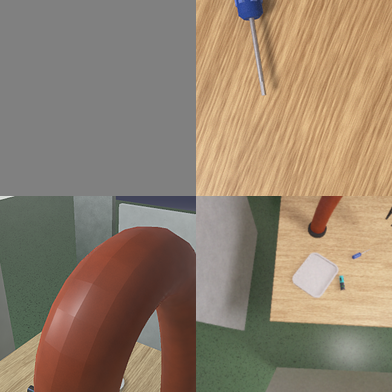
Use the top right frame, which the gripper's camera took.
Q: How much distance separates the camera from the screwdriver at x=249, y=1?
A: 26.4 centimeters
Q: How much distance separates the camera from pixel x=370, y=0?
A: 26.8 centimeters
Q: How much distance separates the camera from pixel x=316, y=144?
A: 27.6 centimeters
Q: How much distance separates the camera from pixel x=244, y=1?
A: 26.4 centimeters
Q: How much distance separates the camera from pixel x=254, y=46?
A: 27.1 centimeters
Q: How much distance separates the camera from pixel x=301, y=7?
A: 27.6 centimeters
